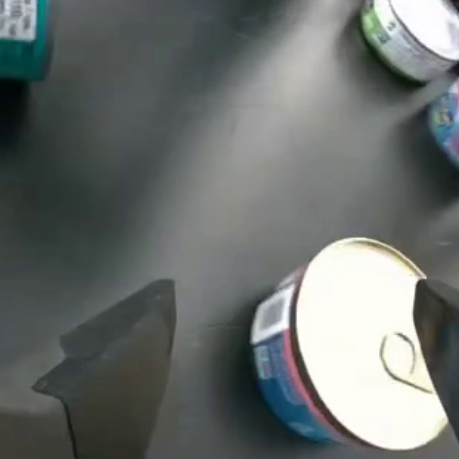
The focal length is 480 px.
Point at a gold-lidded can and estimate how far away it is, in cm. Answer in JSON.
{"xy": [357, 343], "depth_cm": 19.0}
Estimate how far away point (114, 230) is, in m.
0.202
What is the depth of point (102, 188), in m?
0.208
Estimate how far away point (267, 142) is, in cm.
26.7
